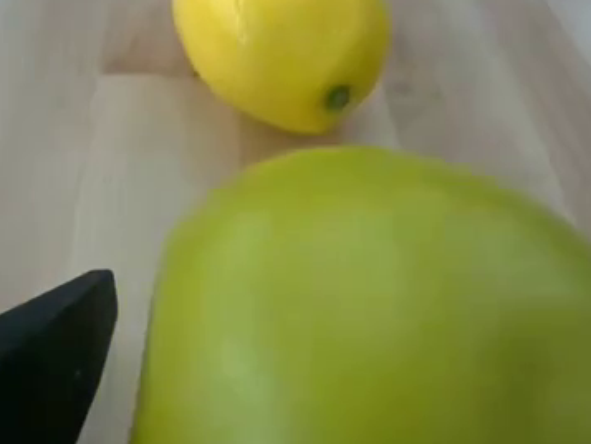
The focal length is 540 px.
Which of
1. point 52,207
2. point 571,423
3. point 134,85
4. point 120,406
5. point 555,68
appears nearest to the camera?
point 571,423

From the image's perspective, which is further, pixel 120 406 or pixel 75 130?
pixel 75 130

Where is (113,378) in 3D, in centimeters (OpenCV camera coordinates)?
(-4.2, 3.6, 12.2)

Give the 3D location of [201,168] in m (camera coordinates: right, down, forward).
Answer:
(-0.028, -0.016, 0.155)

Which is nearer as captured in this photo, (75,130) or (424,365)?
(424,365)

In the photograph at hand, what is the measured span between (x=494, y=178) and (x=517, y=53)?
0.06 m

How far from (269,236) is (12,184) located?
110 mm

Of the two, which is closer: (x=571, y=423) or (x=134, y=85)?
(x=571, y=423)

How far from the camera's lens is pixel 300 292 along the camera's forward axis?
0.06 metres

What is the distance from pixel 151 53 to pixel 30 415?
0.437 ft

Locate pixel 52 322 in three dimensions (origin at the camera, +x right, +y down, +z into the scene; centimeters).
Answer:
(-3.7, 1.5, 7.9)

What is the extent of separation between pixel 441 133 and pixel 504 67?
0.04m

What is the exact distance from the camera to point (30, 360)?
0.07 meters

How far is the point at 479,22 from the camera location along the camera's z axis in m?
0.21

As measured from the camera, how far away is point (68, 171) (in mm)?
149

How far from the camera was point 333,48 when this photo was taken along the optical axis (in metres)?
0.13

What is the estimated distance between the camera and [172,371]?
0.208ft

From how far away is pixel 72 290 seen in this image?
0.302 ft

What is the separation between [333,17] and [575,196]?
0.313 feet

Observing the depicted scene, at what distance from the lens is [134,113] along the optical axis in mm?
163

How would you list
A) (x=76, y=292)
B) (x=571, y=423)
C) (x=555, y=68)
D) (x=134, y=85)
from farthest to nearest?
(x=555, y=68) → (x=134, y=85) → (x=76, y=292) → (x=571, y=423)

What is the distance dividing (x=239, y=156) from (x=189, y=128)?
1.9cm

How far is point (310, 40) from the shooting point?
0.13 metres
